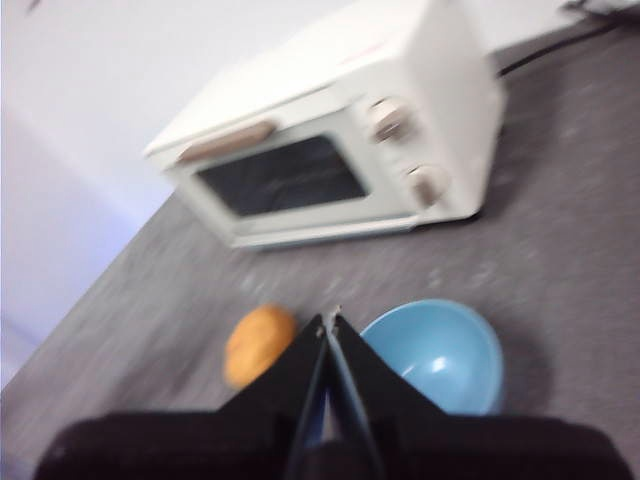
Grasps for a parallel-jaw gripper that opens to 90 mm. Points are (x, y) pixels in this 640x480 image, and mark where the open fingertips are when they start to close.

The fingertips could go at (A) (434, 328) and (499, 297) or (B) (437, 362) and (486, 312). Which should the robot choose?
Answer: B

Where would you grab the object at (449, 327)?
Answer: [[448, 385], [538, 347]]

